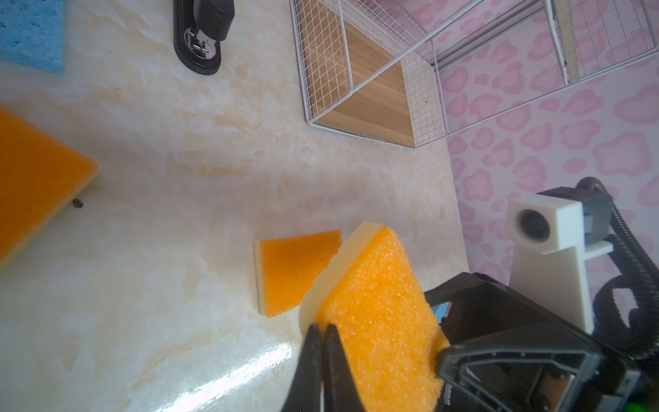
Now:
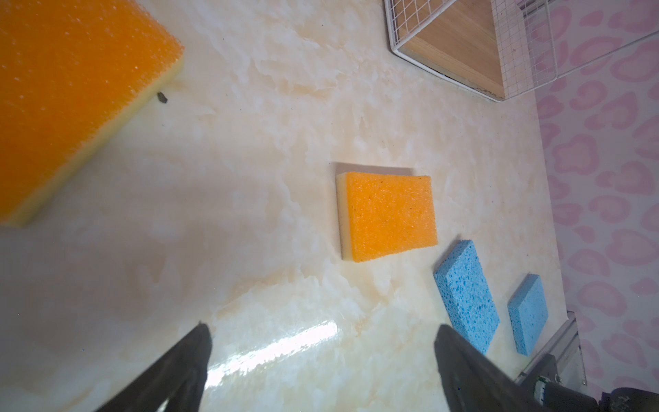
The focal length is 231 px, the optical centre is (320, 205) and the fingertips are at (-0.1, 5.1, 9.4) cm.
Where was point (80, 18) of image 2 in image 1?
out of view
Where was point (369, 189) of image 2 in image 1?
[281, 252]
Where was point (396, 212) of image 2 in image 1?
[307, 266]
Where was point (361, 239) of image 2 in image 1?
[273, 297]
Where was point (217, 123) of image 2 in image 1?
[133, 216]
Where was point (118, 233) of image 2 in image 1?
[30, 334]
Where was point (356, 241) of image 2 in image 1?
[268, 299]
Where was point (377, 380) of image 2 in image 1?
out of view
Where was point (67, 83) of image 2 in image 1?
out of view
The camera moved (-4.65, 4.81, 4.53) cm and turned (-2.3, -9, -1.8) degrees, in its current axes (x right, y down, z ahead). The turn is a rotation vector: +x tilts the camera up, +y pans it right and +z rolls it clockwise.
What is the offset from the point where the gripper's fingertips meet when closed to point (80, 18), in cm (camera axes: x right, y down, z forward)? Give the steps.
In image 1: out of view, so can't triangulate
Depth by eye ≈ 11.1 cm
Right of the camera ≈ -11.6 cm
Down from the camera ≈ -8.5 cm
Offset = (right, down, depth) − fingertips = (-11.6, -8.5, 11.1) − (-0.1, 5.1, 9.4) = (-11.5, -13.6, 1.7) cm
Between the fingers? no
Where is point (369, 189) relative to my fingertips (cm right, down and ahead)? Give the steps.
In image 1: (281, 252)
Lens distortion: small
With the camera's turn undone = (281, 252) rotated by (2.3, 9, 1.8) degrees = (317, 241)
Disparity in x = 317 − 369 = -52 px
Pixels from centre = 317 − 320 = -3 px
Depth = (focal length × move right − pixels from centre × move ahead) ÷ disparity = (231 × (-4.65) − (-3) × 4.53) ÷ (-52) = (-1074.15 − (-13.59)) ÷ (-52) = -1060.56 ÷ (-52) = 20.4 cm
Right of the camera = (x − centre x) × depth ÷ focal length = (369 − 320) × 20.4 ÷ 231 = 4.3 cm
Down from the camera = (y − centre y) × depth ÷ focal length = (189 − 205) × 20.4 ÷ 231 = -1.4 cm
Offset = (right, down, depth) − fingertips = (4.3, -1.4, 20.4) − (-0.1, 5.1, 9.4) = (4.4, -6.5, 11.0) cm
Between the fingers? no
